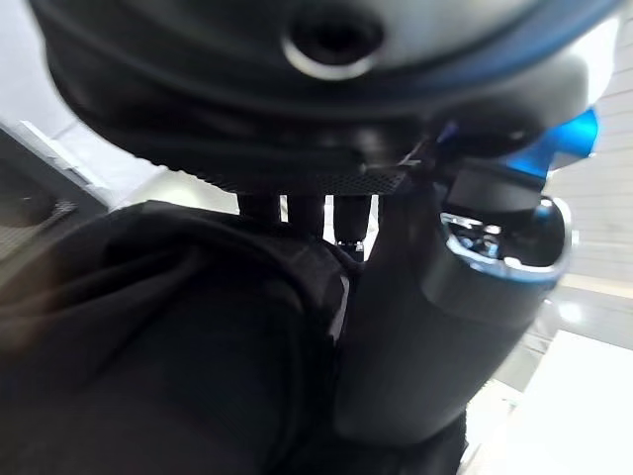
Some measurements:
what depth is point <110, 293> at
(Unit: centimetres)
7.8 cm

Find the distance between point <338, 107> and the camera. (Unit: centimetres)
5.3 cm

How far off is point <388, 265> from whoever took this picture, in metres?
0.069 m

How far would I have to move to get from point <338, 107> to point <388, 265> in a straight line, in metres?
0.035 m

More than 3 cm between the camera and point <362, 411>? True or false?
true

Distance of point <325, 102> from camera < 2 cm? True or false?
false

